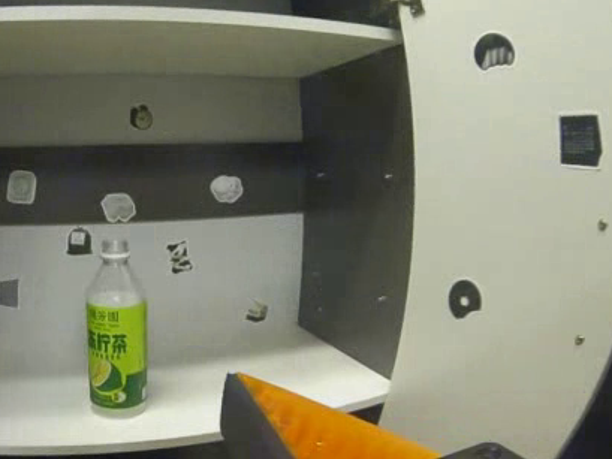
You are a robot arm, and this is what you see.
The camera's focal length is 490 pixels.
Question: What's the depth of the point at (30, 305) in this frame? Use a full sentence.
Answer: The point at (30, 305) lies at roughly 545 millimetres from the camera.

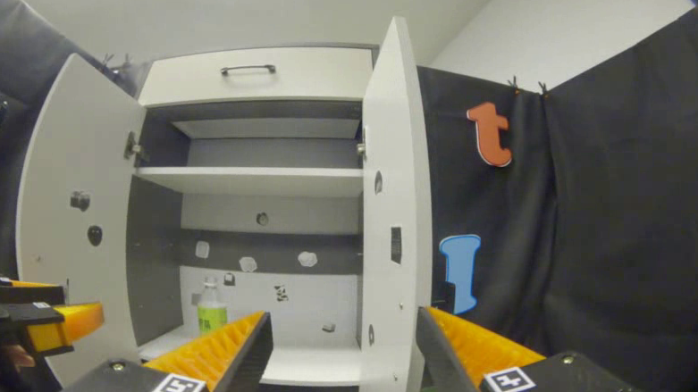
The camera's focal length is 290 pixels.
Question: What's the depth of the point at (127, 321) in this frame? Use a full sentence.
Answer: The point at (127, 321) lies at roughly 363 millimetres from the camera.

